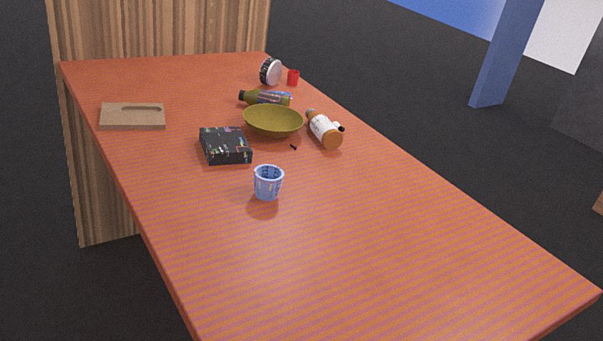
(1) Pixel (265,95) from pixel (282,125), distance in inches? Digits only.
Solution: 4.1
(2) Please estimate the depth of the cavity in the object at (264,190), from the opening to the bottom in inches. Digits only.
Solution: 1.9
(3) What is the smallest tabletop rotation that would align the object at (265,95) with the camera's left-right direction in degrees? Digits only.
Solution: 11
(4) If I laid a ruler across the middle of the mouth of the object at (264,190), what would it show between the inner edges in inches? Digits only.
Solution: 2.0
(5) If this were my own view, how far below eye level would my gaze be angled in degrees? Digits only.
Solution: 32
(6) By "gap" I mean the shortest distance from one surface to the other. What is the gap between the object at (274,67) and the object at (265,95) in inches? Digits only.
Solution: 4.4
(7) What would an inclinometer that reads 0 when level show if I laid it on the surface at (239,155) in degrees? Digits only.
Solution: 89
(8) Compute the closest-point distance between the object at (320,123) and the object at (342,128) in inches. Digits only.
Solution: 0.8
